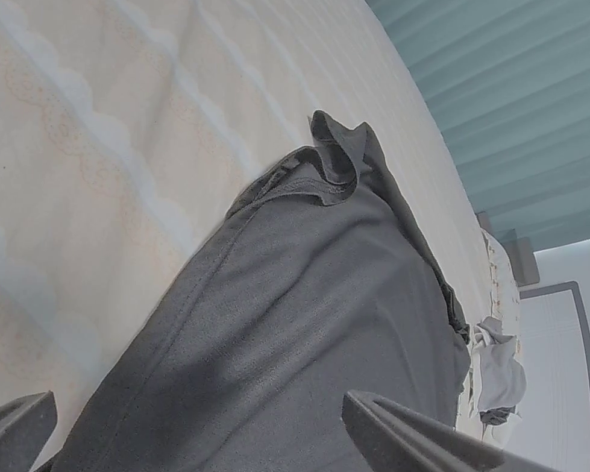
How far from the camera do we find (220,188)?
18.2 cm

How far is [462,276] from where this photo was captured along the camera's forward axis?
2.495 feet

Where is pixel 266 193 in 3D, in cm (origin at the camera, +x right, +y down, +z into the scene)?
(-1.8, -2.8, 20.6)

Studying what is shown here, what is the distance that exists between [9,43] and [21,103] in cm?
3.7

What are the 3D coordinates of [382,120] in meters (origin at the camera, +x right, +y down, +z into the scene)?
(0.148, -0.183, 0.506)

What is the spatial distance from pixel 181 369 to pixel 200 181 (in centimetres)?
10.2

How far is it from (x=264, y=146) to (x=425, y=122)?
3.011 ft

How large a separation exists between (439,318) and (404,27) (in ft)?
4.571

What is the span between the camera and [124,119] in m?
0.137

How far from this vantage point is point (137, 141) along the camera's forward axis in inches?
5.54

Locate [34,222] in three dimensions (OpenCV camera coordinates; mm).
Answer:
(-99, -6, 93)

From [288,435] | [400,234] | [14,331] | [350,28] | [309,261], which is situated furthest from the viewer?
[350,28]

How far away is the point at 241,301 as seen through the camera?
0.166 m

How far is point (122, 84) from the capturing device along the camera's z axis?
0.139 m

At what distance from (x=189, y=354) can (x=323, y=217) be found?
15.1cm

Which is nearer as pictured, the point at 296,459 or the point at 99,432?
the point at 99,432

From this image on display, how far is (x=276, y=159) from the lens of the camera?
233 millimetres

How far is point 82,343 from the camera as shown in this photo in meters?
0.100

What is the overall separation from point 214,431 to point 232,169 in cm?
15.0

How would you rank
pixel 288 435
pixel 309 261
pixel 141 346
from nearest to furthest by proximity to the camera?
pixel 141 346 < pixel 288 435 < pixel 309 261

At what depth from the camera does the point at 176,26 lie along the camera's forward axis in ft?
0.601

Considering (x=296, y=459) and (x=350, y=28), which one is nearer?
(x=296, y=459)
